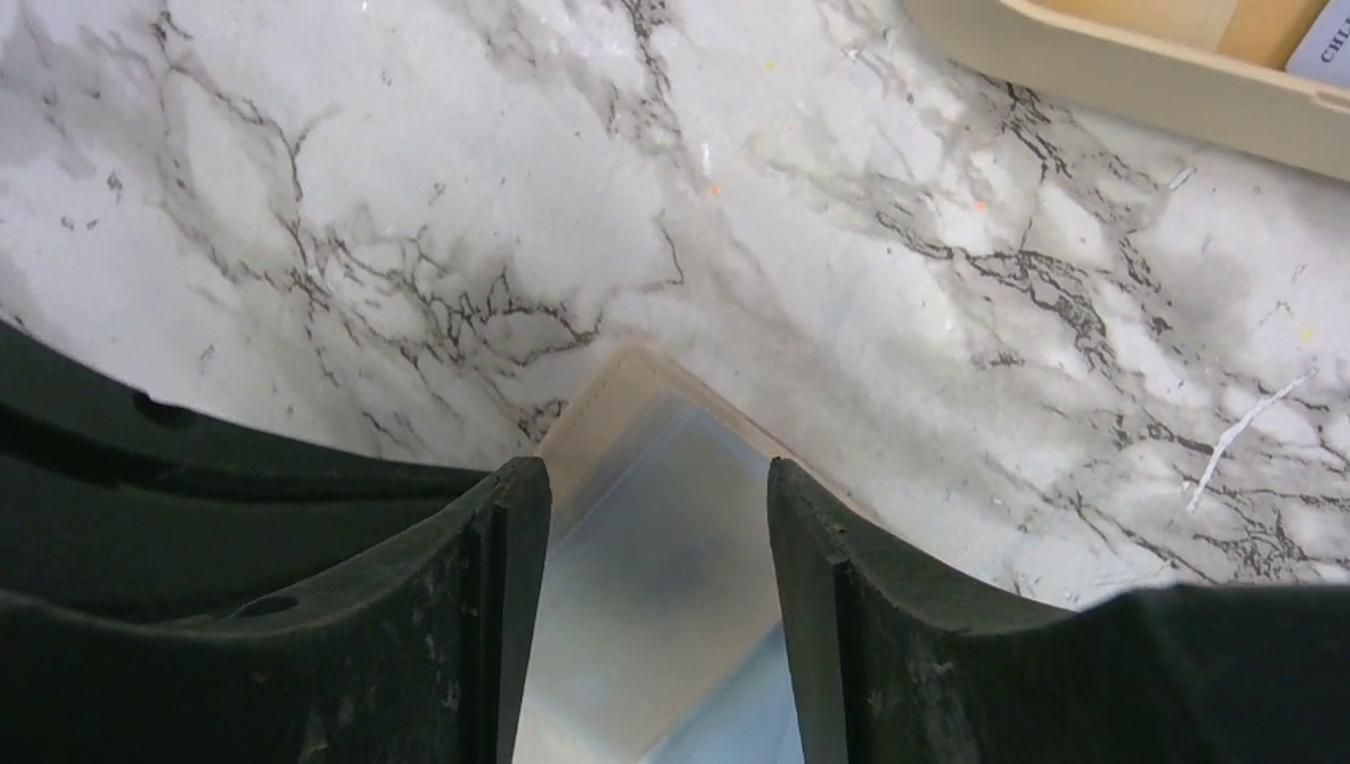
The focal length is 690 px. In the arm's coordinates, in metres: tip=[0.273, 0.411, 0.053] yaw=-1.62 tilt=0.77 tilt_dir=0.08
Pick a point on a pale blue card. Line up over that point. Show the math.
Pale blue card: at (669, 591)
Where the gripper would land: (673, 445)
Error right in the image: about -0.001 m
Error up in the image: about -0.039 m
Image right, in the arm's axes = (cos(yaw), sin(yaw)) = (cos(-1.62), sin(-1.62)) = (-0.049, -0.999)
Image up, in the arm's axes = (-sin(yaw), cos(yaw)) = (0.999, -0.049)
Move = error right * image right + error up * image up = -0.001 * (-0.049, -0.999) + (-0.039) * (0.999, -0.049) = (-0.039, 0.003) m
Goal = tip + move = (0.273, 0.411) + (-0.039, 0.003) = (0.234, 0.414) m
Length of the move = sqrt((-0.039)^2 + 0.003^2) = 0.039 m
Already lined up (within 0.02 m)? 0.039 >= 0.02, so no
